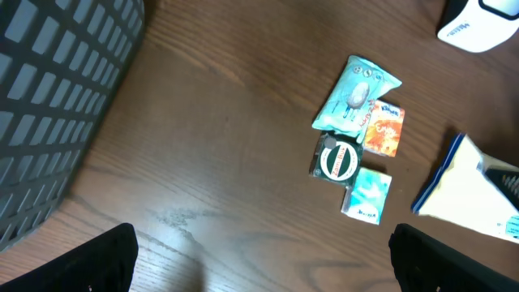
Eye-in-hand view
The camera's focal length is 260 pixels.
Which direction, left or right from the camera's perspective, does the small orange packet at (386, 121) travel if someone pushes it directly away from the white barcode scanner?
left
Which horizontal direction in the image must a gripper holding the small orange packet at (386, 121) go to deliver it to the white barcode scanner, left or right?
right
